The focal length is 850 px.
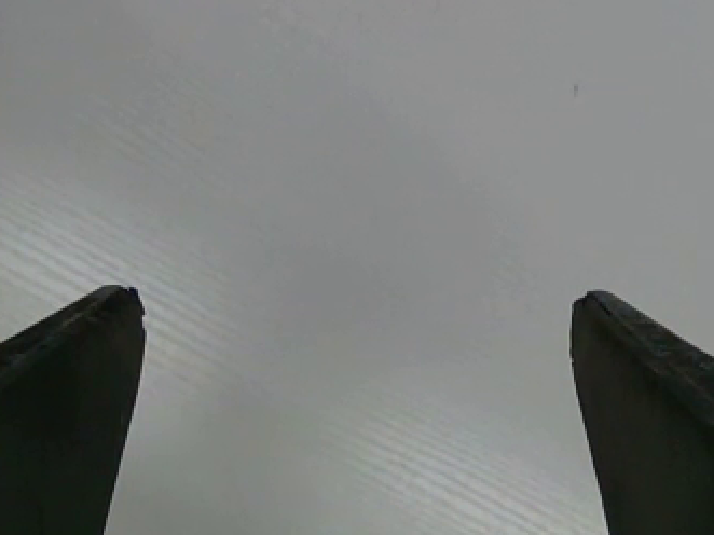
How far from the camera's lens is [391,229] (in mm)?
374

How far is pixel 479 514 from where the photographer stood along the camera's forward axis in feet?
1.206

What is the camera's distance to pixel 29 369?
0.348ft

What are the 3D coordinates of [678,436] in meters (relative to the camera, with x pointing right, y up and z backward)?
(0.037, -0.019, -0.097)

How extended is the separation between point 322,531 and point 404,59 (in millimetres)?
210

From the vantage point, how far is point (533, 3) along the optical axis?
0.414m

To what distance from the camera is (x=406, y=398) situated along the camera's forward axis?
0.366m

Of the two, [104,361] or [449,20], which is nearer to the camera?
[104,361]

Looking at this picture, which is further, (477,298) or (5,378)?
(477,298)

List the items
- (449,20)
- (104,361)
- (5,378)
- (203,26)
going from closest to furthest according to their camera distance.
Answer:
(5,378)
(104,361)
(203,26)
(449,20)

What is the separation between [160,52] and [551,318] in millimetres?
211

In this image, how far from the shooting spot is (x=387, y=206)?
37.5 cm

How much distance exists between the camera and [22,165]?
1.092 feet

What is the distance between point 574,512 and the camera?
1.250 ft

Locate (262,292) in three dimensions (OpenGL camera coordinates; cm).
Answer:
(-3.9, -1.0, -35.4)

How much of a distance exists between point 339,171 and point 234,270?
6.4 cm

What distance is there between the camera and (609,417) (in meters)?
0.128

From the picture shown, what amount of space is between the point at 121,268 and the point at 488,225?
16.3 cm

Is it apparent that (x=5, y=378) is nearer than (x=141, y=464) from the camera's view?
Yes

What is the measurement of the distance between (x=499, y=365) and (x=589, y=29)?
0.591 feet

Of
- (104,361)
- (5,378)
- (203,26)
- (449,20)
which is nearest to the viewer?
(5,378)

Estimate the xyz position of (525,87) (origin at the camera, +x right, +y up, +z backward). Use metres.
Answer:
(0.082, 0.088, -0.405)

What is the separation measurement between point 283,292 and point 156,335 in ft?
0.177
